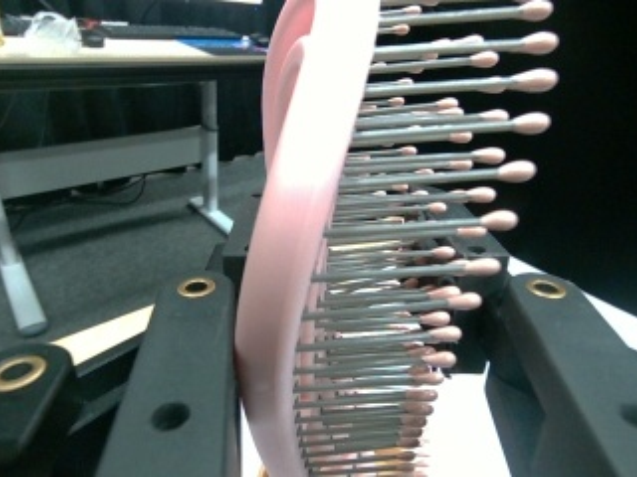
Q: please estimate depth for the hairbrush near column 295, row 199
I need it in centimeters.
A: approximately 6.4 centimeters
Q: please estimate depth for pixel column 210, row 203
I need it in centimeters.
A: approximately 181.8 centimeters
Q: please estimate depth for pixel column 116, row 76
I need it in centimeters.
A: approximately 89.6 centimeters
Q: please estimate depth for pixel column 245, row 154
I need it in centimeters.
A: approximately 242.6 centimeters
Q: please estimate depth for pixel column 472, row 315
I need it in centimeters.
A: approximately 8.9 centimeters
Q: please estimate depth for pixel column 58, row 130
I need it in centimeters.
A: approximately 158.7 centimeters
